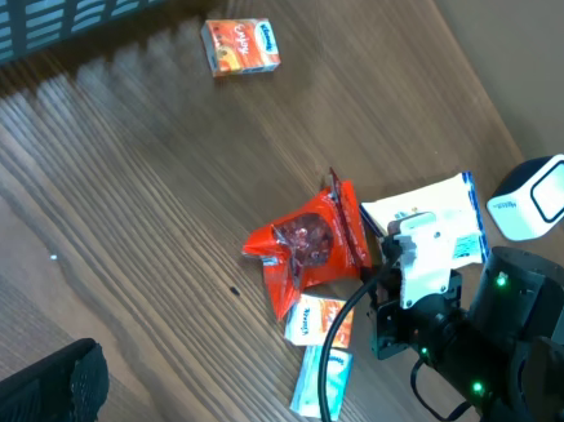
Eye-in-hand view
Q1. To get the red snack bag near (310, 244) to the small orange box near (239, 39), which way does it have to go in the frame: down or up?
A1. up

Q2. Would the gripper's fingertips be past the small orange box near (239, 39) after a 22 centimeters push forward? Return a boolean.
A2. false

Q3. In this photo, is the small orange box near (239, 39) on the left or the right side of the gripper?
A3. left

